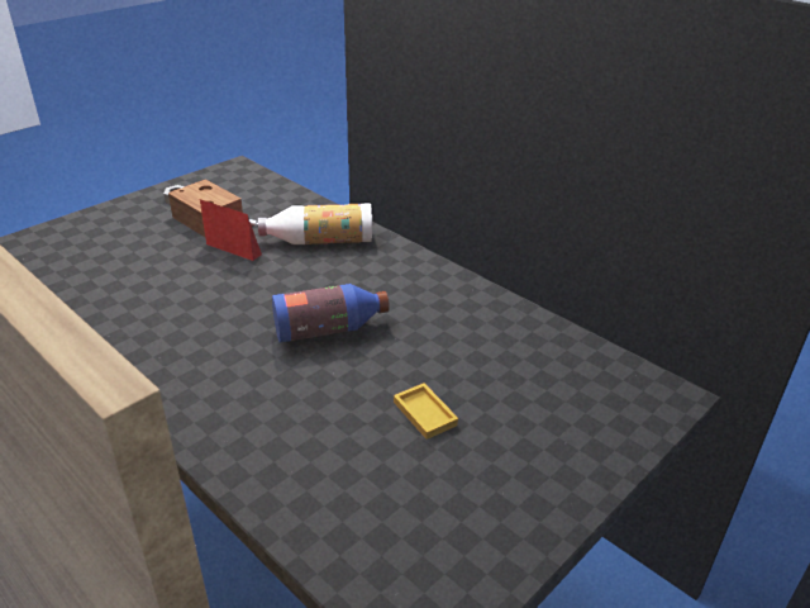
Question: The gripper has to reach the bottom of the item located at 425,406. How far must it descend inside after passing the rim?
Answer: 8 mm

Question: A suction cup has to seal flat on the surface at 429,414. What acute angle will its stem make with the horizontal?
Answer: 89 deg

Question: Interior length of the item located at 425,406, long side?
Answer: 66 mm

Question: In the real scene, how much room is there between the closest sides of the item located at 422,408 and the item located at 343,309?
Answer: 137 mm

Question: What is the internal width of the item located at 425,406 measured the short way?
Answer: 37 mm

